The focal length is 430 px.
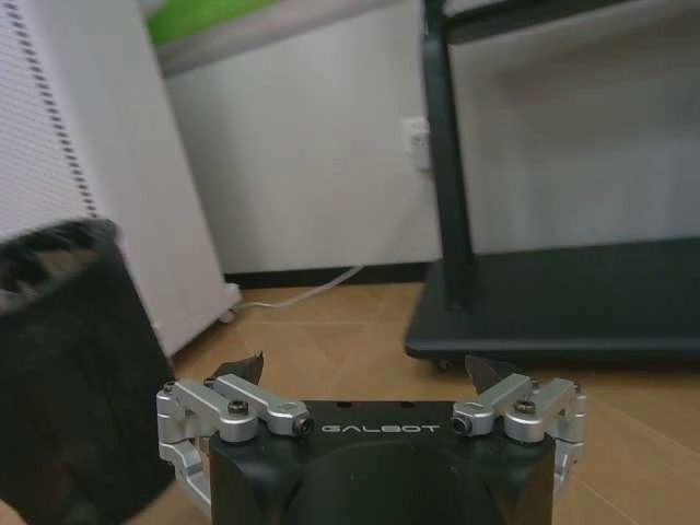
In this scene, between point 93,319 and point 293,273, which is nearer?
point 93,319

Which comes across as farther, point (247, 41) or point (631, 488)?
point (247, 41)

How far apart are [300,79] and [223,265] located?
2.106ft

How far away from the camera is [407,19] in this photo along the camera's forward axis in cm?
95.9

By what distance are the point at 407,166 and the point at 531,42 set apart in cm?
37.4

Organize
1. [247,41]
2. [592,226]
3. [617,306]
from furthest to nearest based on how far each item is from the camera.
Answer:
[247,41] → [592,226] → [617,306]

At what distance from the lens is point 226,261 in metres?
1.409

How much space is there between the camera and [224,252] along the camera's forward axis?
1395 millimetres

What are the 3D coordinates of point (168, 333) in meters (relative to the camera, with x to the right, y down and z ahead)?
(-0.383, 0.146, 0.934)

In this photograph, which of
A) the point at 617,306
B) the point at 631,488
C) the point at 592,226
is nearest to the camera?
the point at 631,488

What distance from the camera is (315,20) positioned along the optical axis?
1031mm

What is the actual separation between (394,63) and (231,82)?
460 mm

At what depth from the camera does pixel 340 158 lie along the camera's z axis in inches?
44.86

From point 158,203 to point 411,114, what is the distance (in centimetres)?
62.4

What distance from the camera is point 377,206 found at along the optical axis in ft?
3.780

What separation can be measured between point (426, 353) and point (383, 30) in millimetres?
746

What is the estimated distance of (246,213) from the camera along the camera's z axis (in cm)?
131.5

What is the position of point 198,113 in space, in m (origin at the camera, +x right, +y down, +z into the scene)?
(-0.424, -0.447, 1.242)

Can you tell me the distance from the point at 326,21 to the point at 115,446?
0.994 m

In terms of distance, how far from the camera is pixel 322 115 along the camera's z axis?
1.114 metres

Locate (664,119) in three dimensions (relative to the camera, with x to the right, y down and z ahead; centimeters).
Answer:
(65.2, -29.9, 86.1)

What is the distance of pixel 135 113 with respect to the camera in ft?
2.924

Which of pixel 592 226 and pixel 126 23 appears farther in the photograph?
pixel 592 226
